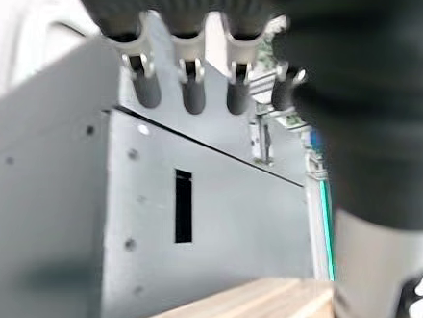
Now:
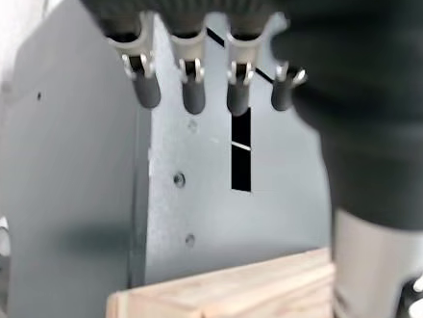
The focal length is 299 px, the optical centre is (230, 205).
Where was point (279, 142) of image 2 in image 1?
[220, 196]
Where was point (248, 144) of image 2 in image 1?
[191, 203]
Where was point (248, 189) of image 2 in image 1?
[190, 240]
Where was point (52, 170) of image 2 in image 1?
[21, 229]
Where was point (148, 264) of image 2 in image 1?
[103, 316]
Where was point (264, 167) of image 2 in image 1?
[206, 220]
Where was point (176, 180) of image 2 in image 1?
[127, 245]
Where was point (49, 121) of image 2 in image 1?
[18, 185]
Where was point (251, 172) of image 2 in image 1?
[193, 227]
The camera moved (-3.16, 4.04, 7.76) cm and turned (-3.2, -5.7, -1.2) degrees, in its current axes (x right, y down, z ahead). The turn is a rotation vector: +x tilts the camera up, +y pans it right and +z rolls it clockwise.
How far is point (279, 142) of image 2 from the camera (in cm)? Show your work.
Same point in image 1: (220, 196)
Lens distortion: small
Corrected for the turn = (220, 196) rotated by (3.2, 5.7, 1.2) degrees = (250, 179)
Parallax in y = 179 - 142 = 37 px
Pixels from centre = 179 - 205 = -26 px
Depth = (focal length * move down - pixels from centre * move ahead) / parallax = (299 * 4.04 - (-26) * 7.76) / 37 = (1207.96 - (-201.76)) / 37 = 1409.72 / 37 = 38.1 cm
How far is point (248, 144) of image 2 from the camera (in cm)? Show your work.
Same point in image 1: (191, 203)
Lens distortion: small
Corrected for the turn = (191, 203) rotated by (3.2, 5.7, 1.2) degrees = (221, 186)
Parallax in y = 186 - 144 = 42 px
Pixels from centre = 186 - 205 = -19 px
Depth = (focal length * move down - pixels from centre * move ahead) / parallax = (299 * 4.04 - (-19) * 7.76) / 42 = (1207.96 - (-147.44)) / 42 = 1355.4 / 42 = 32.3 cm
